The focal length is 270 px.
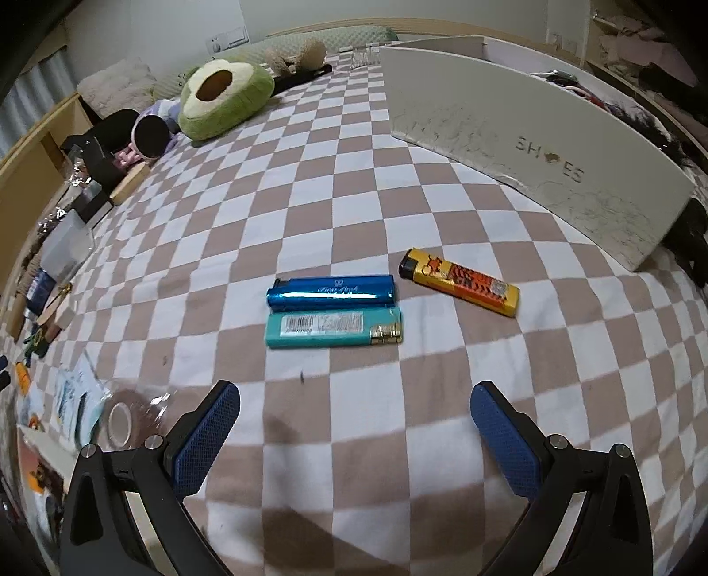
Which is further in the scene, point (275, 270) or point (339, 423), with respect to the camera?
point (275, 270)

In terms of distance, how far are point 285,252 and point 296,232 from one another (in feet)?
0.069

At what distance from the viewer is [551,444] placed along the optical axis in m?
0.061

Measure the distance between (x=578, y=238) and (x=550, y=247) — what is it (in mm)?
42

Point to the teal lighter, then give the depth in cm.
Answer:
(333,329), 15.4 cm

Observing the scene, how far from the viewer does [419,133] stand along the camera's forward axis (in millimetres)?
244

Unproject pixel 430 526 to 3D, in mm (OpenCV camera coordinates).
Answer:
(36, 110, 99)

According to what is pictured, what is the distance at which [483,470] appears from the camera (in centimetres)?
11.0

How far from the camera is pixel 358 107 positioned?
31.7cm

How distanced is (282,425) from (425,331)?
0.097m

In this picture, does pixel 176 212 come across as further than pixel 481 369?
Yes

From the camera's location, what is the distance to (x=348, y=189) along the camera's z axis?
0.742 ft

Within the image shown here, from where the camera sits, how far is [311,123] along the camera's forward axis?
0.306m

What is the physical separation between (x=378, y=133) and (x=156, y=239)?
0.280 m

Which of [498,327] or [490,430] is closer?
[490,430]

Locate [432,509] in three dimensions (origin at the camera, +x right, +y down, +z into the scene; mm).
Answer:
(37, 101, 104)

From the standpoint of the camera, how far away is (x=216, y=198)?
249 millimetres

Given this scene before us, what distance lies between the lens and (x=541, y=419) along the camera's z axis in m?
0.116
